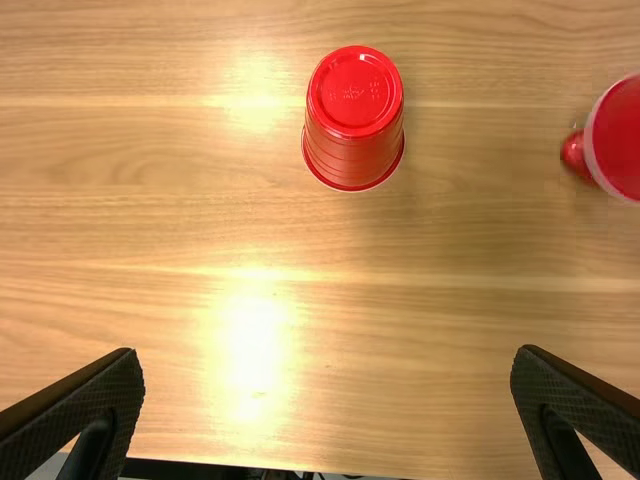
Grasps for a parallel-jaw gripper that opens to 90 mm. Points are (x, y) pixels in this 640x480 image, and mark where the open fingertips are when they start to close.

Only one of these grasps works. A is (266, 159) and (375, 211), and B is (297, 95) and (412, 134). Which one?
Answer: B

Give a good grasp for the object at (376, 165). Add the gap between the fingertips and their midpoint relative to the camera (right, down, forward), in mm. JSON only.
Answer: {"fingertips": [[294, 120], [411, 129]], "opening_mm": 84, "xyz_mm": [21, -82, 282]}

